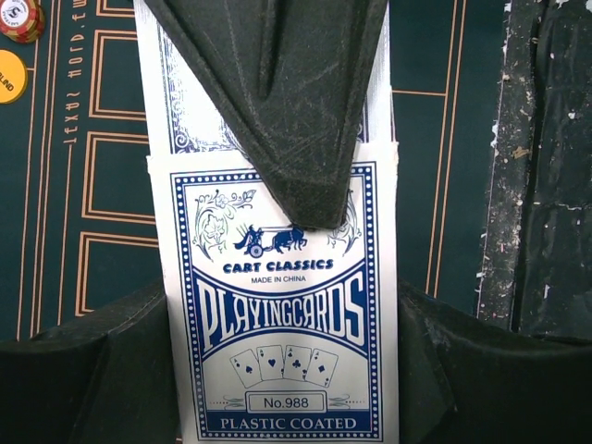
(1) If we only count the gripper's forward direction, how far is the yellow chip @ (15, 88) from the fingertips?
Solution: 22.5 cm
(2) Compute the lateral displacement of the yellow chip @ (15, 88) from the center of the fingertips.
Solution: 25.1 cm left
(3) The card deck @ (321, 363) within 6.5 cm of the fingers' ends? Answer yes or no.
Solution: no
